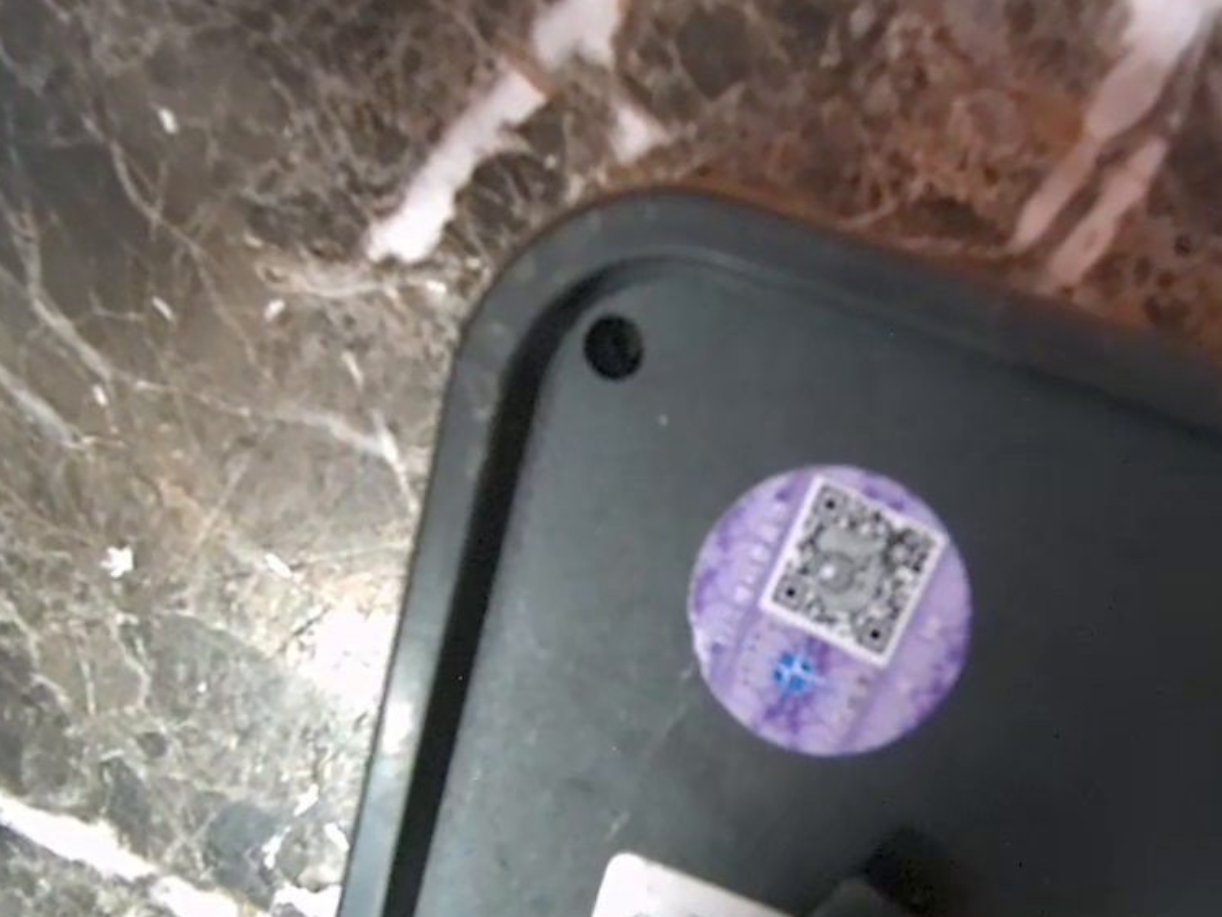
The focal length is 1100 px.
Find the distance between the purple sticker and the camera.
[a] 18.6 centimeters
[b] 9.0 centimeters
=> b
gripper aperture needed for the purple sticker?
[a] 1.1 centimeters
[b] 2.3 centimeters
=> b
